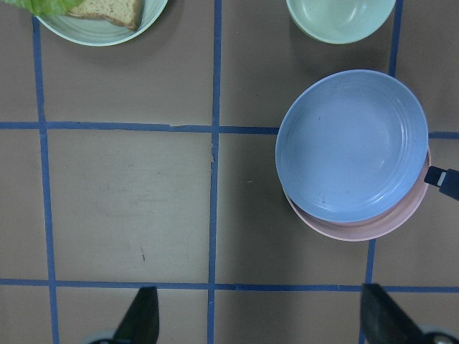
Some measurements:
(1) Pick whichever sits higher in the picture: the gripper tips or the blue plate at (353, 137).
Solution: The blue plate at (353, 137).
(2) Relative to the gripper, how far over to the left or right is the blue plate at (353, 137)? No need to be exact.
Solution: 0.16 metres to the right.
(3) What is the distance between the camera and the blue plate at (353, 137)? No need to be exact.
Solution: Approx. 0.47 metres.
